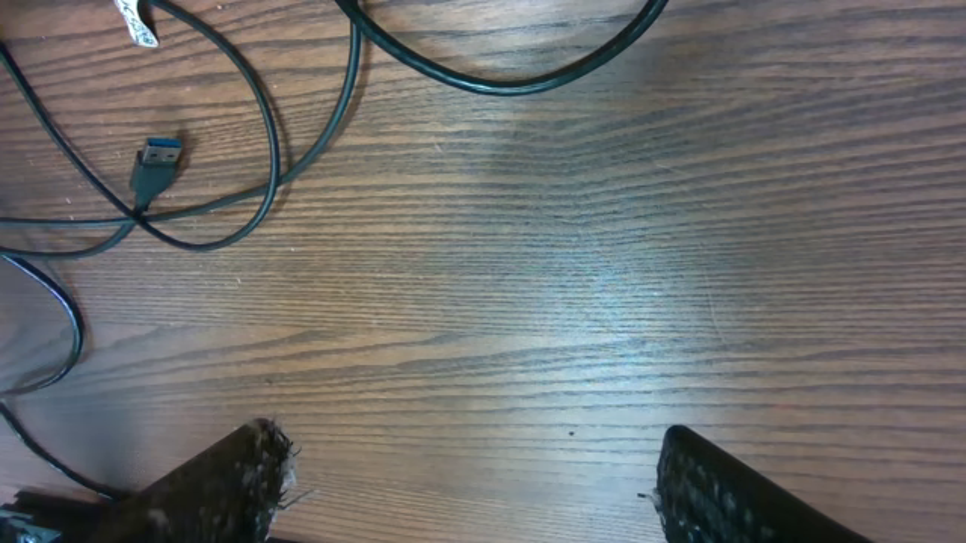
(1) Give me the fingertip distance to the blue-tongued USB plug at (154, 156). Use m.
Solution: ~0.20 meters.
